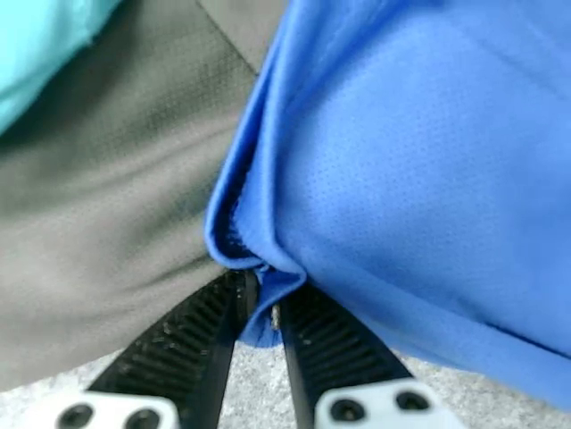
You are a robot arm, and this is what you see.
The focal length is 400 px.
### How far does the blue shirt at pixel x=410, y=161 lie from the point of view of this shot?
Looks like 4.0 in.

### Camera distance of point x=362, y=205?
Maybe 4.1 in.

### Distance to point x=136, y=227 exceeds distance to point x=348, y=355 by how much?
About 0.9 in further away.

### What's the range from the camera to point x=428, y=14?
Depth: 3.7 in.

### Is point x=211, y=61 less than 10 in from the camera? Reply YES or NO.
YES

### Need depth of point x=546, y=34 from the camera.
Roughly 3.8 in.

